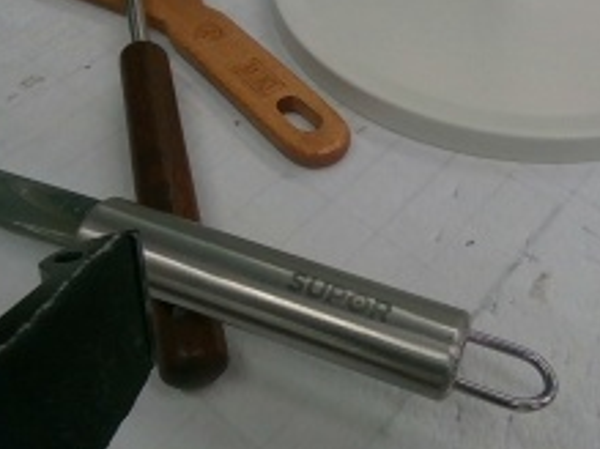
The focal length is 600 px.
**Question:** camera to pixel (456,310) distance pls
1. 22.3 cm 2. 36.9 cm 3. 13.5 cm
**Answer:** 3. 13.5 cm

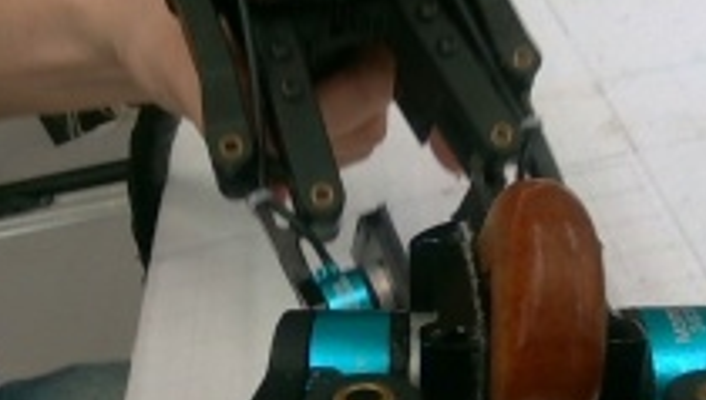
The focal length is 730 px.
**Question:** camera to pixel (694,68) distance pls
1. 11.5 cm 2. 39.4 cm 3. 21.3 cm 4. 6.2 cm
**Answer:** 2. 39.4 cm

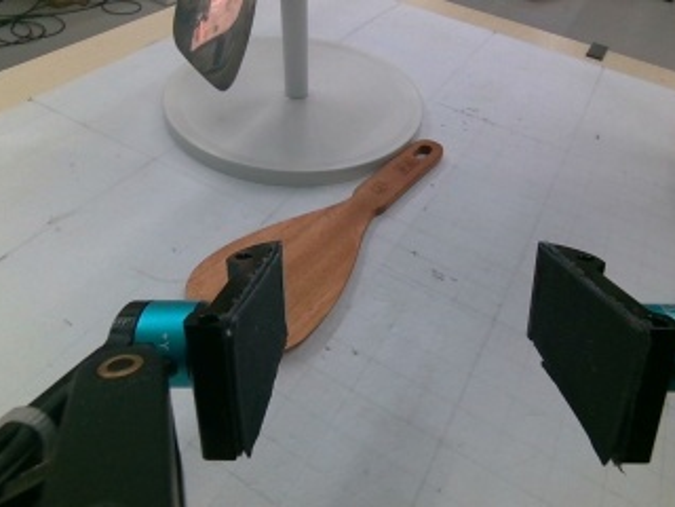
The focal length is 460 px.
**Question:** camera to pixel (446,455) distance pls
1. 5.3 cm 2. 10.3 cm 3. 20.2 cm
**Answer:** 3. 20.2 cm

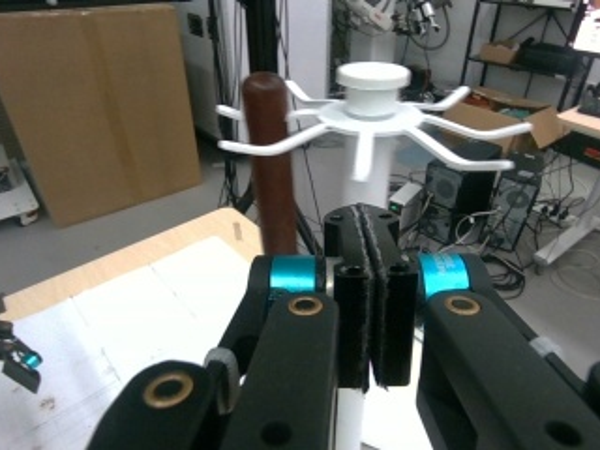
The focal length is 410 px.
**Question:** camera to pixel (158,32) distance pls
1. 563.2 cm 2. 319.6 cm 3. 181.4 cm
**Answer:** 3. 181.4 cm

